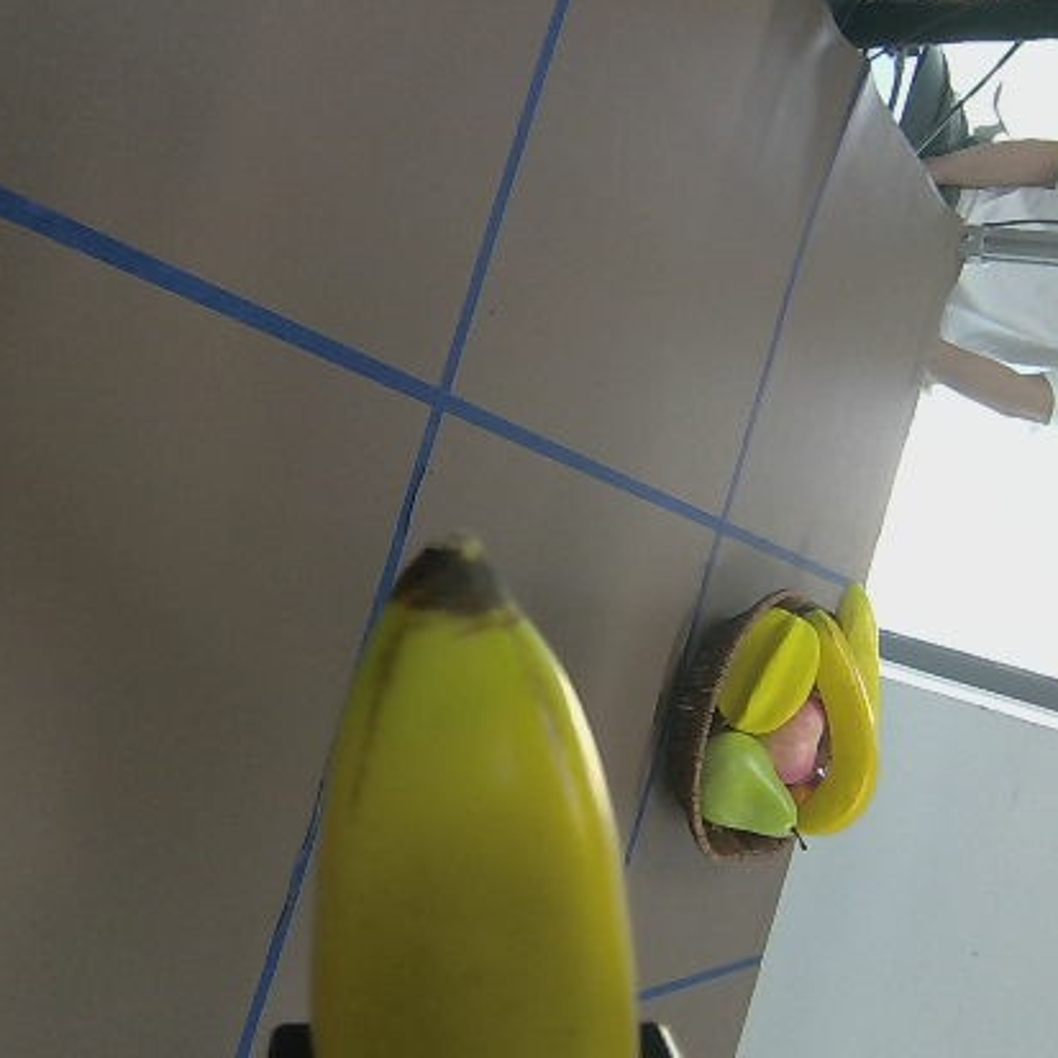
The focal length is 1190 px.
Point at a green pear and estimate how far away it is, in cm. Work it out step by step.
Location: (746, 800)
Edge pixels: (749, 736), (749, 831)
Apparent size = 831 - 736 = 95 px
True size ≈ 7.9 cm
Distance from the camera = focal length * true size / apparent size = 1190 * 7.9 / 95 = 99.0 cm
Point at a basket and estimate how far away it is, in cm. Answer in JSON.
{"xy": [695, 718], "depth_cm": 93.2}
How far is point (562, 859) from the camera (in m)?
0.12
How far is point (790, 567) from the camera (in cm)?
107.8
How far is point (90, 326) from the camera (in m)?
0.46
